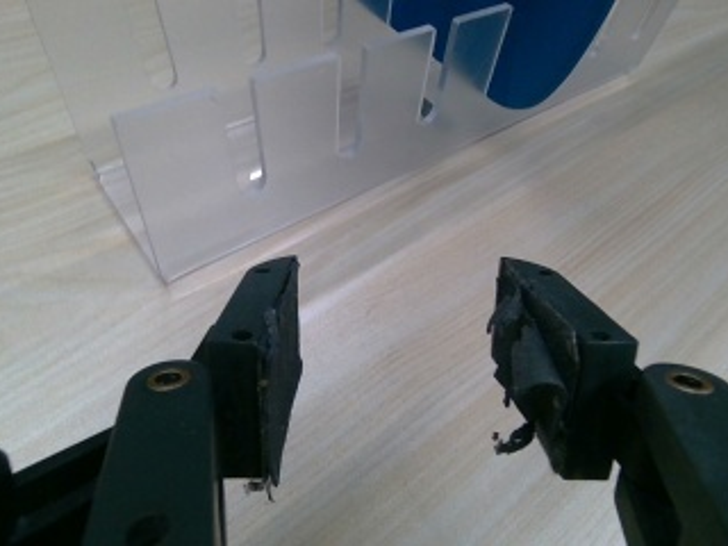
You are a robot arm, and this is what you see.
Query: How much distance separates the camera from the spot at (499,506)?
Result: 14 cm.
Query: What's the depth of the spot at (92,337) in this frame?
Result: 15 cm.
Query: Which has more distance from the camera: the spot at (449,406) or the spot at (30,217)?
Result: The spot at (30,217).
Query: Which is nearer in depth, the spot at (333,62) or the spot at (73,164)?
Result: The spot at (333,62).
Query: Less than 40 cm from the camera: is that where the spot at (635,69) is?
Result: Yes.
